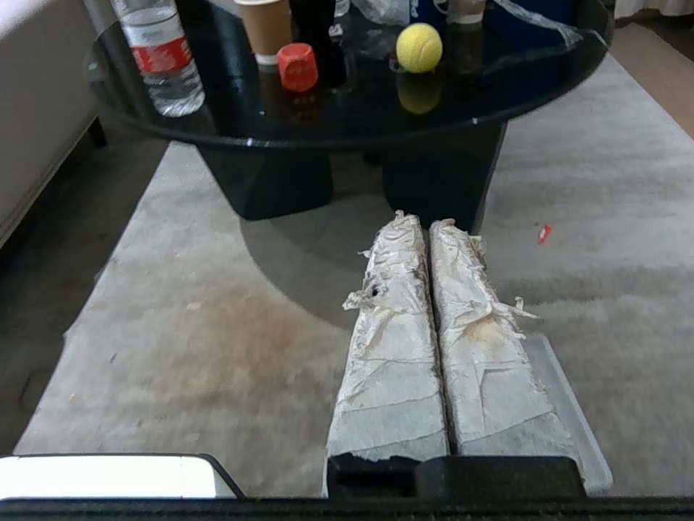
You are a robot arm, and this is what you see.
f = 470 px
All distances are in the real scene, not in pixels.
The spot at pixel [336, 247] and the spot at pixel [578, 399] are 588mm apart.
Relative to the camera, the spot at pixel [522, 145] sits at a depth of 1293mm.
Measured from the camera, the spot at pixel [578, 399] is 746mm away.
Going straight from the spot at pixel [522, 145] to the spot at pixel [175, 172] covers 998mm.
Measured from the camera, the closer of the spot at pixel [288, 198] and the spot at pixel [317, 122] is the spot at pixel [317, 122].
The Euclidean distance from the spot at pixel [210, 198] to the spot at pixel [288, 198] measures 258mm.
